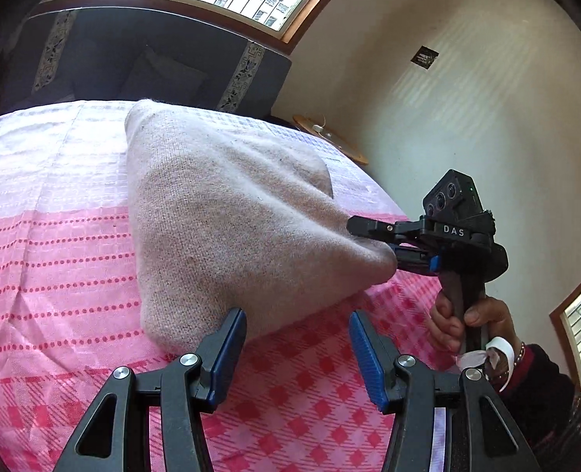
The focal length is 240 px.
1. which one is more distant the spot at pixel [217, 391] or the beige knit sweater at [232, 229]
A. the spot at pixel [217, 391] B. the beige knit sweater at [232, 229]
B
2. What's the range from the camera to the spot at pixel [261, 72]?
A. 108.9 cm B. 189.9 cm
A
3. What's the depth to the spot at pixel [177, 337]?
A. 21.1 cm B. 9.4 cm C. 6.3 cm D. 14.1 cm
B
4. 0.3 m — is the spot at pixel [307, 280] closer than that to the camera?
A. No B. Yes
B
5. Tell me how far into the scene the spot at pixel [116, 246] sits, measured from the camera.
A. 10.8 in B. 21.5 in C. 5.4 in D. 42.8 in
C
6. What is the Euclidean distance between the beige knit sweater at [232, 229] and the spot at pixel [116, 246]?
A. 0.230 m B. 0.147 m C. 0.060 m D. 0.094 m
D
